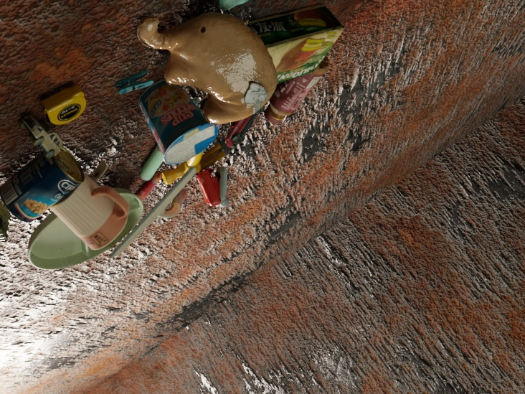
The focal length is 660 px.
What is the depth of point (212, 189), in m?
1.337
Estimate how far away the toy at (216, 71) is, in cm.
91.9
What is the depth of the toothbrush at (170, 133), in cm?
119.0
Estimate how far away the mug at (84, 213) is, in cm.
104.8
